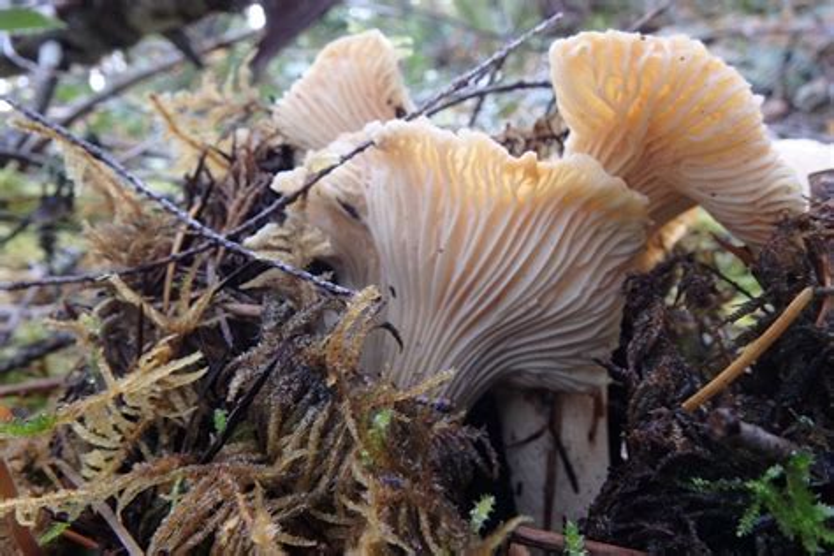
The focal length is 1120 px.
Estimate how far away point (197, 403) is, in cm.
19.0
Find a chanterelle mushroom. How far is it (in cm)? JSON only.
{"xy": [490, 266], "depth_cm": 20.0}
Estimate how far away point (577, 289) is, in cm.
20.5
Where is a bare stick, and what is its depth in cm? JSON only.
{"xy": [484, 65], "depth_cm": 21.9}
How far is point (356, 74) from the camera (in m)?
0.231
